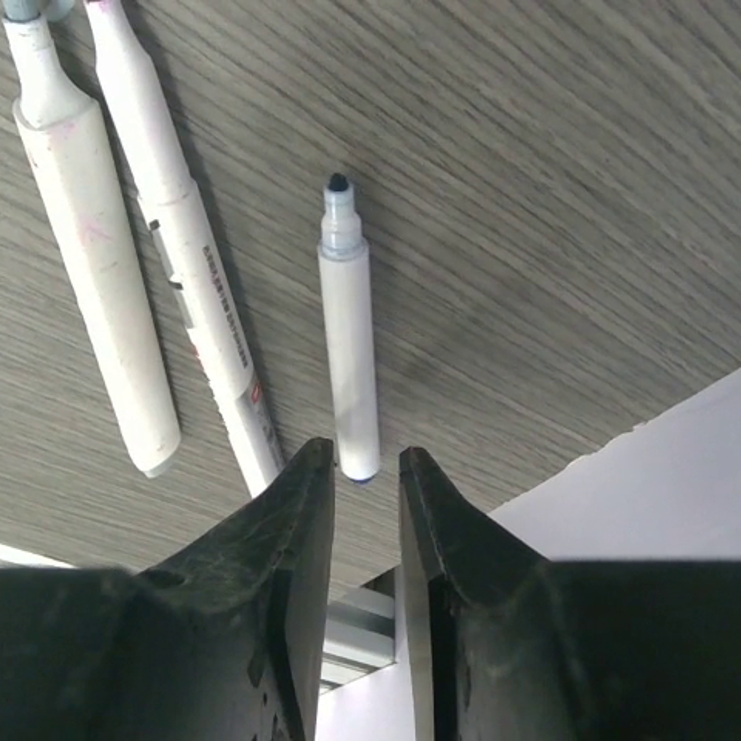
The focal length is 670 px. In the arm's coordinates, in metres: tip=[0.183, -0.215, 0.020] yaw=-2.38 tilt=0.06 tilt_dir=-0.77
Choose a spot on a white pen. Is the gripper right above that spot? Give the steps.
White pen: at (127, 73)
Where the gripper would land: (363, 440)
Gap right in the image ≈ -0.032 m
Gap up in the image ≈ 0.082 m
Image right, in the arm's axes = (cos(yaw), sin(yaw)) = (cos(-2.38), sin(-2.38)) = (-0.724, -0.690)
Image up, in the arm's axes = (-sin(yaw), cos(yaw)) = (0.690, -0.724)
Move = gap right × image right + gap up × image up = -0.032 × (-0.724, -0.690) + 0.082 × (0.690, -0.724) = (0.080, -0.037) m
Target = tip + move = (0.183, -0.215) + (0.080, -0.037) = (0.263, -0.252) m
Distance to move = √(0.080² + (-0.037)²) = 0.088 m
Lined up (within 0.02 m)? 0.088 ≥ 0.02, so no
